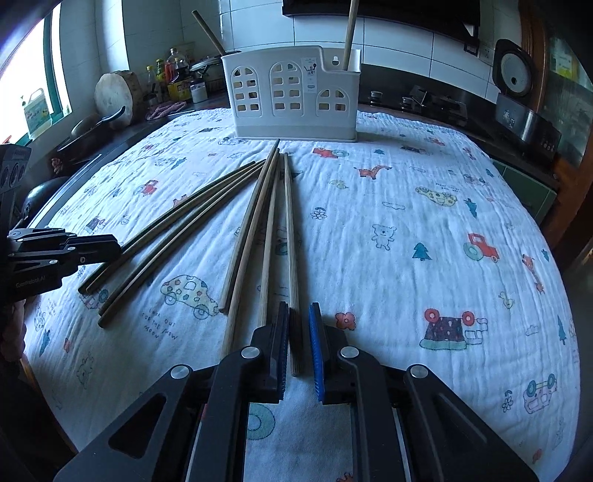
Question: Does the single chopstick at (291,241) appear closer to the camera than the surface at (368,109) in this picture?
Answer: Yes

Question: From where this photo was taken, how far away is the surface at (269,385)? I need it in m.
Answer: Approx. 0.062 m

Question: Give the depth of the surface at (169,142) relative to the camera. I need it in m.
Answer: Approx. 0.359 m

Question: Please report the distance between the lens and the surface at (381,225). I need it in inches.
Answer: Approx. 6.9 in

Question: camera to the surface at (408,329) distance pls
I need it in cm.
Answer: Approx. 11.8 cm

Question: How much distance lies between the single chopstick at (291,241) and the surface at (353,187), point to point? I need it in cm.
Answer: Approx. 9.4 cm

